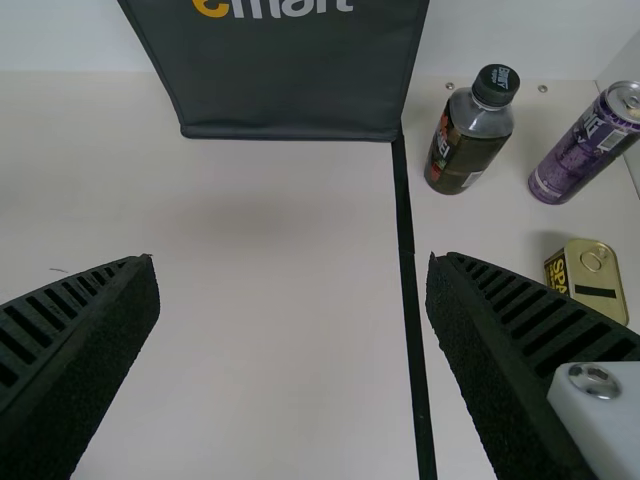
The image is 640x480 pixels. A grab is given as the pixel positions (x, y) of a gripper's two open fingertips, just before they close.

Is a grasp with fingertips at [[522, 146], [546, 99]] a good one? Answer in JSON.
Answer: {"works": false, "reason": "misses"}

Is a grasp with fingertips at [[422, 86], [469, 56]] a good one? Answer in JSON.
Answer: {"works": false, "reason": "misses"}

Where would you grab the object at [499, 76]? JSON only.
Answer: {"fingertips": [[443, 93], [528, 121]]}

